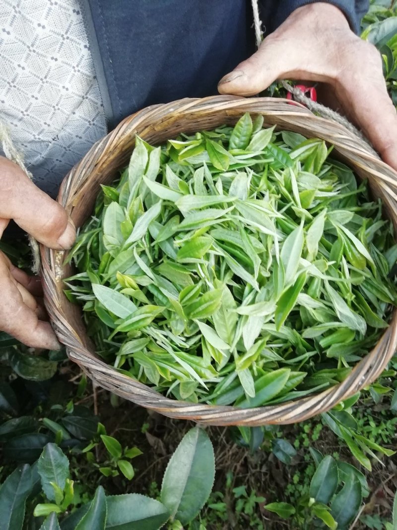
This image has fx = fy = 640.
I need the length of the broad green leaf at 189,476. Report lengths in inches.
3.5
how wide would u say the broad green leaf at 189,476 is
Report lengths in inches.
1.9
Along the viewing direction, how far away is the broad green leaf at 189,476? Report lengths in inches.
24.5
